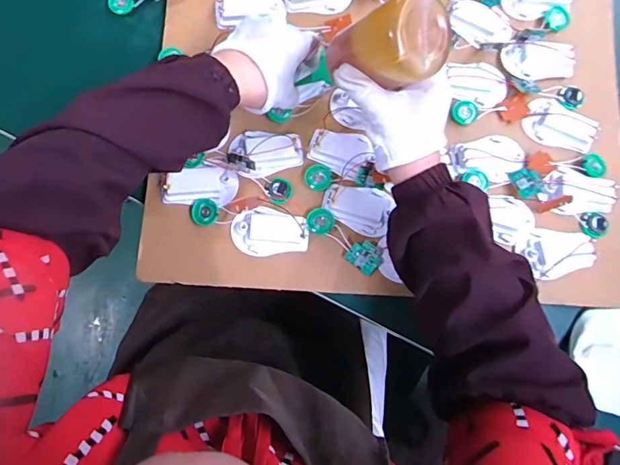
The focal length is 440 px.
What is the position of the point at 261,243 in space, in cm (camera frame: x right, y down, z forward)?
(-5.0, 1.1, 44.6)

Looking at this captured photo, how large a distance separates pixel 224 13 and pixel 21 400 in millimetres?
432

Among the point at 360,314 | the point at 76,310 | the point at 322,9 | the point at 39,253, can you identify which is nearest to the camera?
the point at 39,253

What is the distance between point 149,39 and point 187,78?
0.21 metres

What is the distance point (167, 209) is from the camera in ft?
1.47

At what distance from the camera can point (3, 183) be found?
0.898 feet

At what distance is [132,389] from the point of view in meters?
0.31

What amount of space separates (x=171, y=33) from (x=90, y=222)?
0.29 metres

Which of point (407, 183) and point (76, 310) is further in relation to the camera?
point (76, 310)

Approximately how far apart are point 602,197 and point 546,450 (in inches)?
12.46

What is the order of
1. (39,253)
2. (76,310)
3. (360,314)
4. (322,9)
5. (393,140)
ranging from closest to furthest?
(39,253)
(393,140)
(360,314)
(322,9)
(76,310)

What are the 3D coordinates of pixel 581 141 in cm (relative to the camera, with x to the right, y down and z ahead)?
(30.2, -10.2, 52.1)

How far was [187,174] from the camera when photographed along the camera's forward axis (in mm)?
449

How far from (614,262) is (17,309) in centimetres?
54.4

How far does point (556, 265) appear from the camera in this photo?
0.47 metres

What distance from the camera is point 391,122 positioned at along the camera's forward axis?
370 millimetres

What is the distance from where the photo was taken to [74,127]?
0.31 m

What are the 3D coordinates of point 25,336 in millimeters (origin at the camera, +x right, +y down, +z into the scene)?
(-176, 65, 255)

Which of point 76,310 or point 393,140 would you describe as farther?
point 76,310

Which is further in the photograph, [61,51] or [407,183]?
[61,51]

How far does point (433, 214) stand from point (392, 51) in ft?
0.41

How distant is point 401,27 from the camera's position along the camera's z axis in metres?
0.32

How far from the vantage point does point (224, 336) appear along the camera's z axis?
522 millimetres
